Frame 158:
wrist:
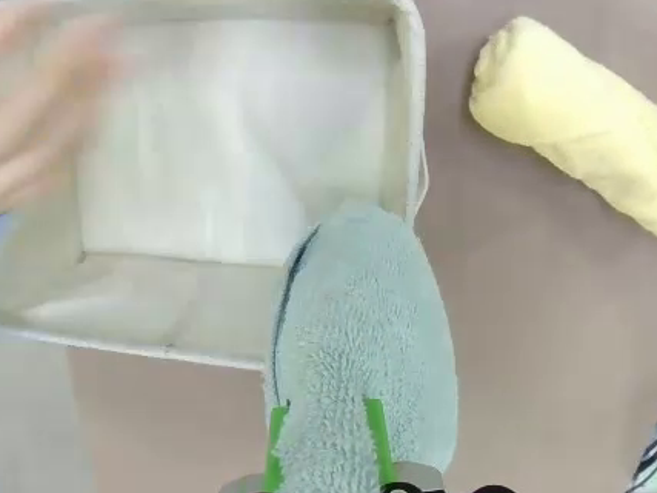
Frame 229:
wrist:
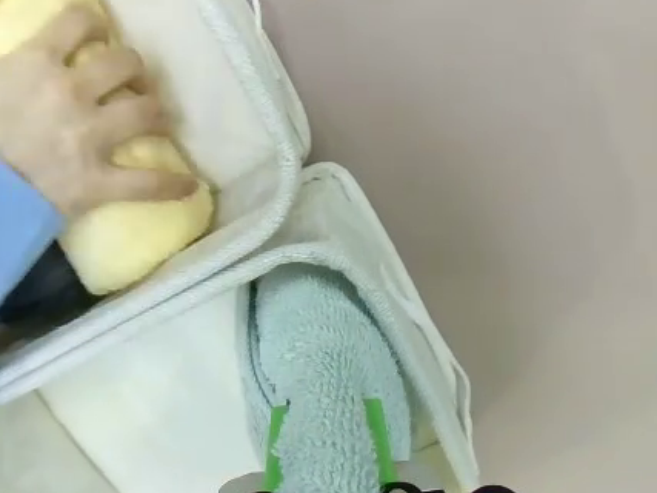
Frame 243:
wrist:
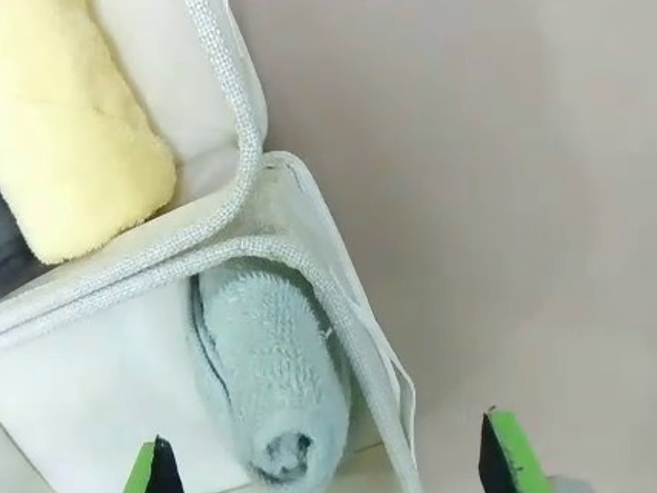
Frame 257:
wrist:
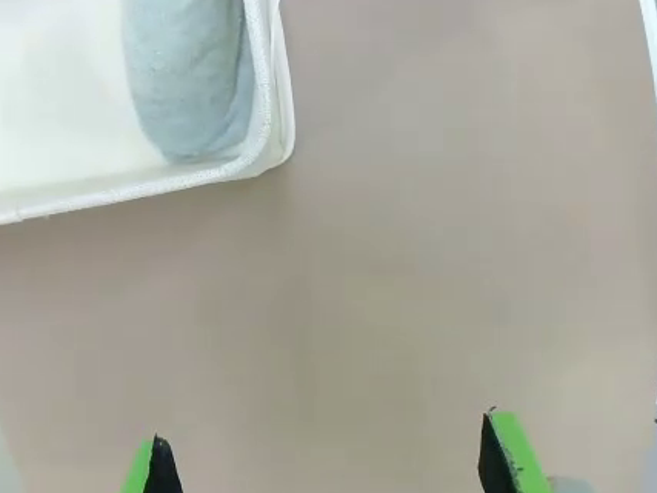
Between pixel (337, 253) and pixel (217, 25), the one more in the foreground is pixel (217, 25).
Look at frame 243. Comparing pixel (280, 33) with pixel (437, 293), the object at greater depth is pixel (437, 293).
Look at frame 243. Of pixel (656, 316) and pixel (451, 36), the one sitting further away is pixel (656, 316).
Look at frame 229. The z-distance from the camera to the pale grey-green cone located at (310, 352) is 15.5 cm.
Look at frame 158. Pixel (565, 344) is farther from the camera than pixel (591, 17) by 8.7 cm.
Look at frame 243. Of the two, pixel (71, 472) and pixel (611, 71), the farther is pixel (71, 472).
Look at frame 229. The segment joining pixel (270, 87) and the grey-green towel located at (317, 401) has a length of 10.7 cm.
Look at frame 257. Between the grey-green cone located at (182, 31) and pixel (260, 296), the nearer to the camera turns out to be the grey-green cone located at (182, 31).
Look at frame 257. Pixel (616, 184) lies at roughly 39.7 cm from the camera.
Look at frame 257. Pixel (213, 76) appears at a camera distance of 31.8 cm.
